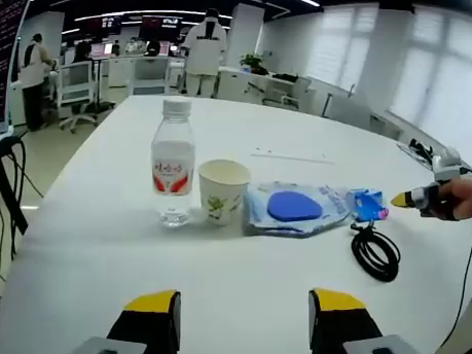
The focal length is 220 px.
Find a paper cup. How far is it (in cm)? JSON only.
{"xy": [223, 191], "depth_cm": 28.2}
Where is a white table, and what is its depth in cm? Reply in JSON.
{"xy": [248, 271], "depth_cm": 27.2}
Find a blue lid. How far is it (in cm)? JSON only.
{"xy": [294, 207], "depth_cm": 38.3}
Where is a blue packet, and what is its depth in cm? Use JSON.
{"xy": [366, 204], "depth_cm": 45.9}
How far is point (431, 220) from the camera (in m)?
0.50
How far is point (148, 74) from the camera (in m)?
2.04
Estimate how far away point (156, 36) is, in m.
2.20
